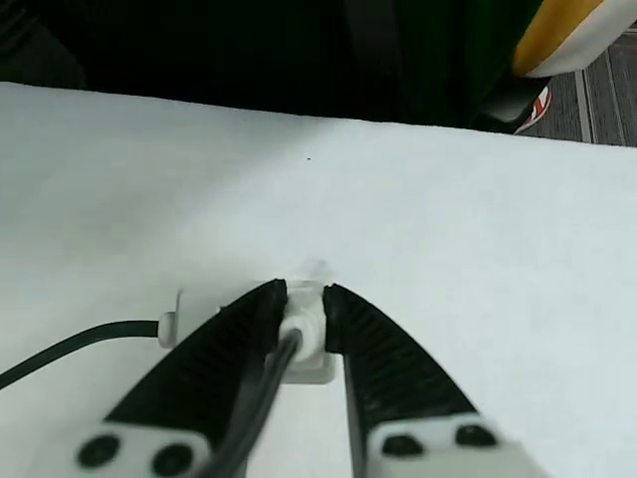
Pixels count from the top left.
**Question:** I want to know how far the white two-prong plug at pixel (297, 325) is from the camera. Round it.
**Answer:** 12 centimetres.

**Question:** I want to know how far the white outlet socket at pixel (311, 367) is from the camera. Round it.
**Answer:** 13 centimetres.

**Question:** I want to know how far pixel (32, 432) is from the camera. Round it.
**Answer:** 22 centimetres.

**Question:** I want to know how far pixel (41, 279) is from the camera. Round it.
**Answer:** 27 centimetres.

